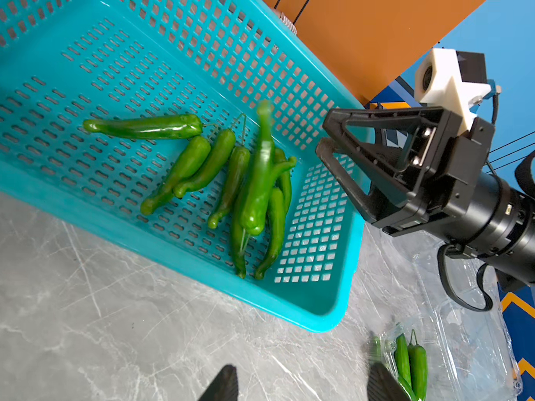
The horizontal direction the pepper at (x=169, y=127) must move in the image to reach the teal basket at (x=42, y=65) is left.
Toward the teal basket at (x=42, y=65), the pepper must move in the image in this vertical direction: up.
